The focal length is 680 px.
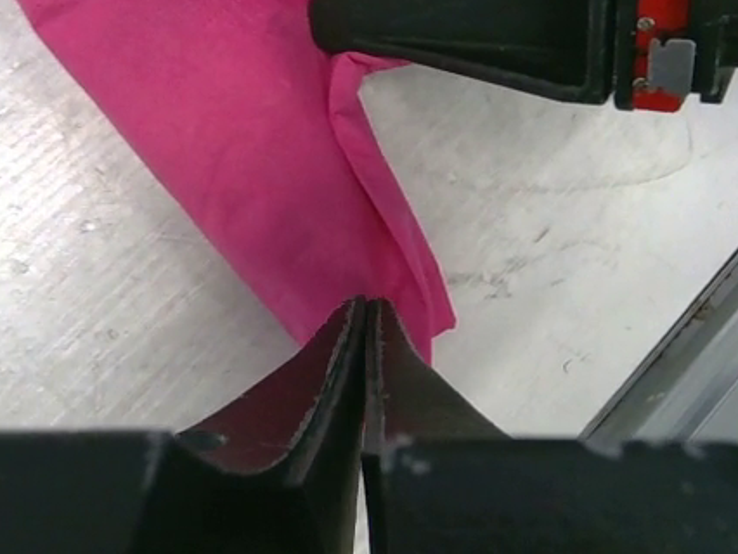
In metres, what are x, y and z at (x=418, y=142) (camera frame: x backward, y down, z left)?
(-0.187, -0.037, -0.014)

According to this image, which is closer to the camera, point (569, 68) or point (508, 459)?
point (508, 459)

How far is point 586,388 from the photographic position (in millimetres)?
213

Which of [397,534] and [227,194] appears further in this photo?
[227,194]

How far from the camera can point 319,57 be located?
0.16 meters

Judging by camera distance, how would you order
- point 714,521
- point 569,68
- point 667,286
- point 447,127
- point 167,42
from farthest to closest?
point 667,286 → point 447,127 → point 167,42 → point 569,68 → point 714,521

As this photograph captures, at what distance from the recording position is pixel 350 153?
0.17 meters

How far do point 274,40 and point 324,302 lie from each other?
0.210 ft

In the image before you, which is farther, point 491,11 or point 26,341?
point 26,341

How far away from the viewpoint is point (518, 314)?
0.665 ft

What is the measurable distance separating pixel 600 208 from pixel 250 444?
16.2 cm

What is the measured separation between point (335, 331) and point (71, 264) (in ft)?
0.26

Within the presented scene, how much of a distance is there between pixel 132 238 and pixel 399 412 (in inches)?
4.22

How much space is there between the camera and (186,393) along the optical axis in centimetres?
17.7

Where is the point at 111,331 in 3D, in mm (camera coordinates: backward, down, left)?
(-170, 13, 63)

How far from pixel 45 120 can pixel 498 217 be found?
0.397 feet

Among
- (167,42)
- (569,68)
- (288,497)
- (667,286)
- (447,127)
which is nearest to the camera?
(288,497)

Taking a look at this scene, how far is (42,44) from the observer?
158 mm

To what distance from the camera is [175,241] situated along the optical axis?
17.2 centimetres

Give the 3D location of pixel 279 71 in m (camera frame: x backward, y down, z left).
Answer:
(-0.159, -0.049, 0.021)

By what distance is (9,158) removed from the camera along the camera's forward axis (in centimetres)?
15.9

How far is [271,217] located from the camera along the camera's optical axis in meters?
0.16

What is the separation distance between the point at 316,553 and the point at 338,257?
0.10 m
